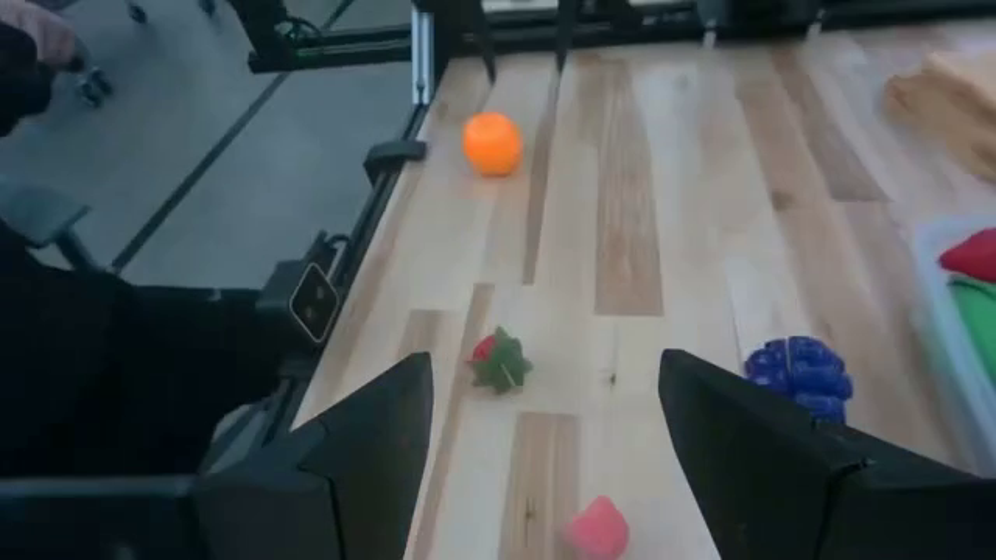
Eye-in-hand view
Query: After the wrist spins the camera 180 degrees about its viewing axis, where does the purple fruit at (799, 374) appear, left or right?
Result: Left.
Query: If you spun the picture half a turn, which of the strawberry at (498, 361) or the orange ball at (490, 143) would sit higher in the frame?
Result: The strawberry.
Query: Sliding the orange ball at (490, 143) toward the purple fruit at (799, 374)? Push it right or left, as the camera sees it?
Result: Right.
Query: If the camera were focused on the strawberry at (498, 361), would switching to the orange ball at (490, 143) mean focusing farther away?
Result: Yes.
